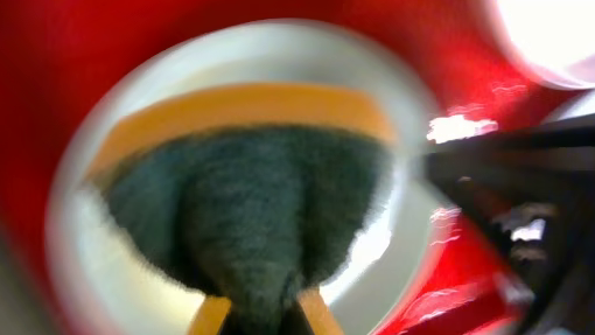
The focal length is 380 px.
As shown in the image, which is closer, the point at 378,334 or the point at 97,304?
the point at 97,304

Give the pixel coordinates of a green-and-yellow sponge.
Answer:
[245, 194]

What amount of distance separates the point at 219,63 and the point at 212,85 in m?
0.010

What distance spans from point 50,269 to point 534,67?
277 mm

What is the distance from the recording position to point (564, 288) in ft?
0.465

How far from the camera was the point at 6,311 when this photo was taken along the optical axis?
163 mm

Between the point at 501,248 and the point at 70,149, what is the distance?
0.188 meters

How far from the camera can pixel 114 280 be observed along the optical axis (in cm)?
17.5

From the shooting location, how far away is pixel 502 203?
0.165 metres

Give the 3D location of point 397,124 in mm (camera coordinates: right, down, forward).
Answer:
(52, -23, 206)

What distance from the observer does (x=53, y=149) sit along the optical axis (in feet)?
0.499

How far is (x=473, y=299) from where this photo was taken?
26.8 cm

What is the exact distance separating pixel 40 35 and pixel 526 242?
20.8cm

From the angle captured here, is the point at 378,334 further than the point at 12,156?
Yes

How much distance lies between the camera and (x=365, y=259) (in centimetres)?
22.4

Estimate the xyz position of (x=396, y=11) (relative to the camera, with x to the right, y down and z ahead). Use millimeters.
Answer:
(48, -77, 191)

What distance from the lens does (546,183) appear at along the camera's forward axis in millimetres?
141

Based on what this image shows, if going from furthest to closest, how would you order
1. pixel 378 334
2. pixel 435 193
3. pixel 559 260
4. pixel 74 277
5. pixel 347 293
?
pixel 378 334 > pixel 347 293 > pixel 435 193 > pixel 74 277 > pixel 559 260
